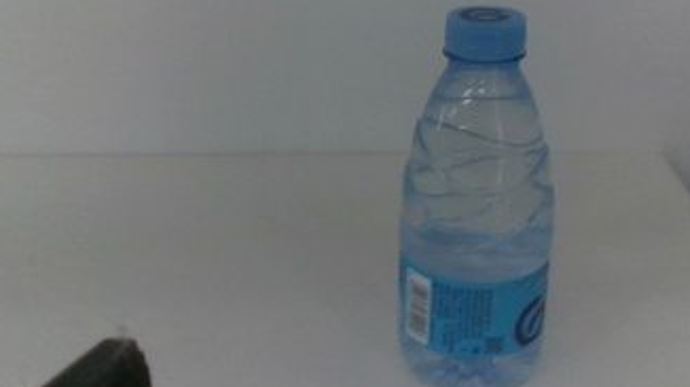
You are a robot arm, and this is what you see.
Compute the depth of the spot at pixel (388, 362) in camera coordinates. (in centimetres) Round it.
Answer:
46 centimetres.
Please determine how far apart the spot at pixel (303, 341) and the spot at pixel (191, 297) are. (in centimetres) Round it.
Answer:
7 centimetres.
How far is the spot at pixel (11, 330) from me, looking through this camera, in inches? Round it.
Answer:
19 inches.
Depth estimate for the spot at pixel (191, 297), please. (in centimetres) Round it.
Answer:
50 centimetres.
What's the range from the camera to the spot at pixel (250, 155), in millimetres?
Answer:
659 millimetres.
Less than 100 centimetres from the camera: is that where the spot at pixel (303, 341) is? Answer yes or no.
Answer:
Yes.
